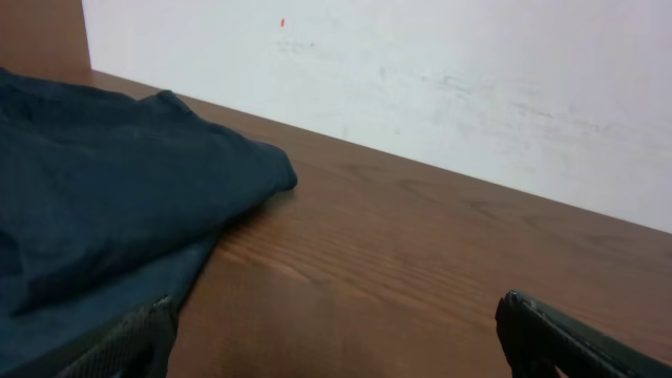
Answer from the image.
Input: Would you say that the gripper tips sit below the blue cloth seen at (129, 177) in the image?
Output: yes
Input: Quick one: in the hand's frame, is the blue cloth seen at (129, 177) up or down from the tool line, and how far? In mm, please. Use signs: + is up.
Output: -28
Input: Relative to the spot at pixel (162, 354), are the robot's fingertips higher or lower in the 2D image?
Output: higher
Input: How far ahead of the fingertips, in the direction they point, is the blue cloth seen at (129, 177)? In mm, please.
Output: 152
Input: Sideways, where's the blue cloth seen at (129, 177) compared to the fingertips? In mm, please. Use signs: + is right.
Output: -151
